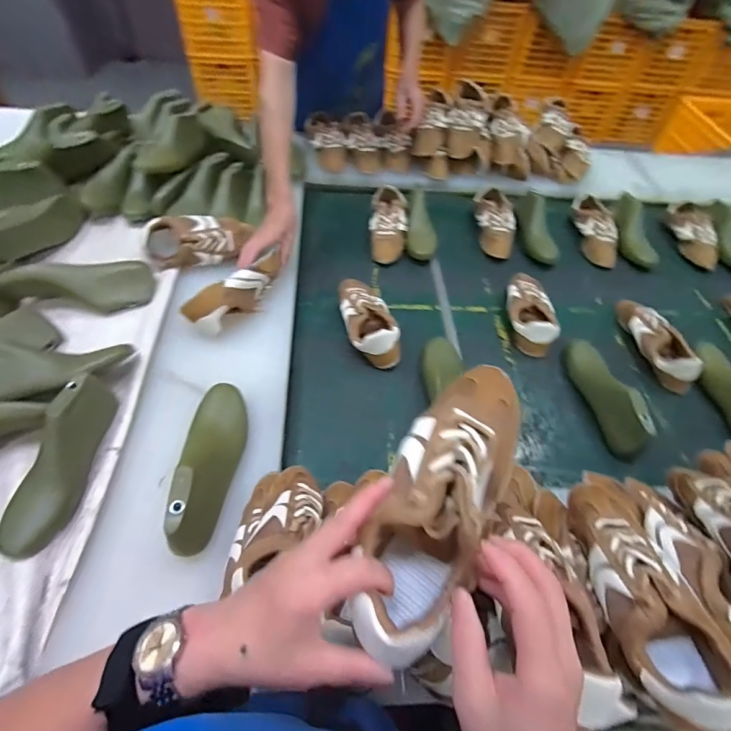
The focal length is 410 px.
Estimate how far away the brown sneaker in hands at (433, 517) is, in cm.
30.2
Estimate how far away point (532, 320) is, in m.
0.825
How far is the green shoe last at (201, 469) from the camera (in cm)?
55.5
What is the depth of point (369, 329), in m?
0.771
